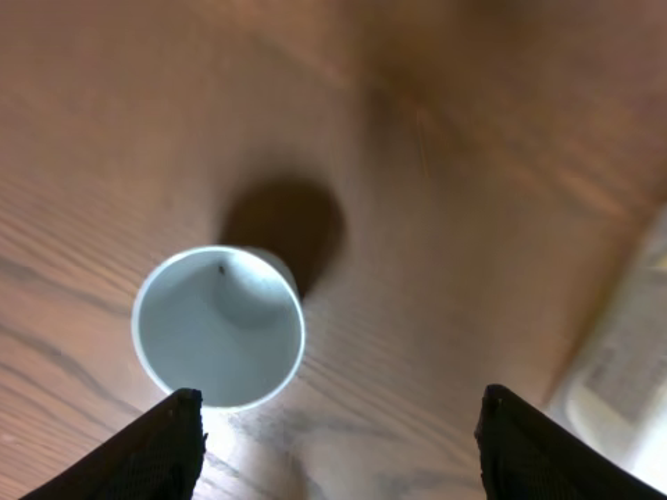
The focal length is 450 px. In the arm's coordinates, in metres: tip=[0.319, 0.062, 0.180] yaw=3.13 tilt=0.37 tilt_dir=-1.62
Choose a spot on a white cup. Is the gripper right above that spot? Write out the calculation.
White cup: at (218, 314)
Going straight down, the gripper lands at: (324, 278)
Offset right in the picture ≈ -0.065 m
Offset up in the picture ≈ -0.023 m
Picture right, in the arm's axes = (cos(yaw), sin(yaw)) = (cos(3.13), sin(3.13)) = (-1.000, 0.012)
Picture up, in the arm's axes = (-sin(yaw), cos(yaw)) = (-0.012, -1.000)
Move = offset right * picture right + offset up * picture up = -0.065 * (-1.000, 0.012) + (-0.023) * (-0.012, -1.000) = (0.065, 0.022) m
Goal = tip + move = (0.319, 0.062) + (0.065, 0.022) = (0.384, 0.084) m
Length of the move = sqrt(0.065^2 + 0.022^2) = 0.069 m
Lined up (within 0.02 m)? 0.069 >= 0.02, so no
